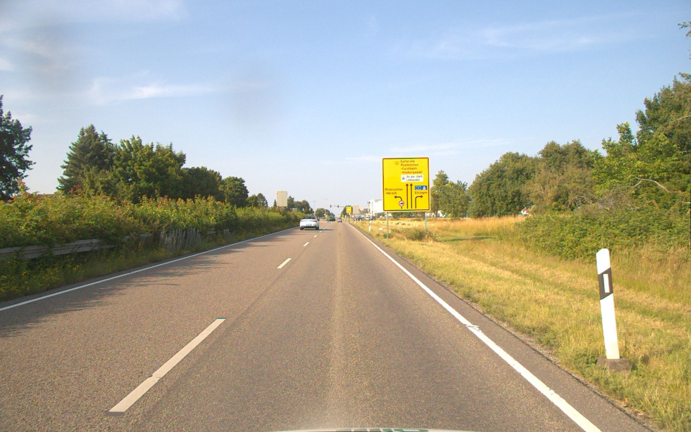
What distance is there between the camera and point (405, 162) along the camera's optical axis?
3659 centimetres

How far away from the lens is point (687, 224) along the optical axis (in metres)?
16.6

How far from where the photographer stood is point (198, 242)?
75.9 feet

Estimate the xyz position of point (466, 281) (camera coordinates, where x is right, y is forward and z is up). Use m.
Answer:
(2.69, 13.60, -1.53)

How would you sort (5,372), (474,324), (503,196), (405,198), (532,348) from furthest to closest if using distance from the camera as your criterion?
(503,196), (405,198), (474,324), (532,348), (5,372)

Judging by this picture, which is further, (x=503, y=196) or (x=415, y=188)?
(x=503, y=196)

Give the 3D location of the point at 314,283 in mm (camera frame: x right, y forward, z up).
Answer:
(-834, 13019, -1506)

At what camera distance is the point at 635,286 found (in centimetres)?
1281

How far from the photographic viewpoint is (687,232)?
16.4 m

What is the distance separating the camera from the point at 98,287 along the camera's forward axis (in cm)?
1223

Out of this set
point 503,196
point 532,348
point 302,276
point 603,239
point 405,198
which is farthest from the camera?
point 503,196

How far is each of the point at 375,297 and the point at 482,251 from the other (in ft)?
51.2

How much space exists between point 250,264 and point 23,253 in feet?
22.3

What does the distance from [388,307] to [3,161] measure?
146ft

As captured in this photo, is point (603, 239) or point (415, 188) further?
point (415, 188)

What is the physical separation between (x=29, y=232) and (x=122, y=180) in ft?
217

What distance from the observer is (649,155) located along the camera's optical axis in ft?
96.9

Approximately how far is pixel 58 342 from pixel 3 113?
43577 mm

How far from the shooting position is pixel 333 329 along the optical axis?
7.65m

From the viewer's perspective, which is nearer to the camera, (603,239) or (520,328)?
(520,328)

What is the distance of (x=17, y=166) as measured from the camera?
44320mm

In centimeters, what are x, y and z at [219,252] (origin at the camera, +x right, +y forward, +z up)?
(-530, 2342, -153)

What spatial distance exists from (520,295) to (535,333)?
373 centimetres
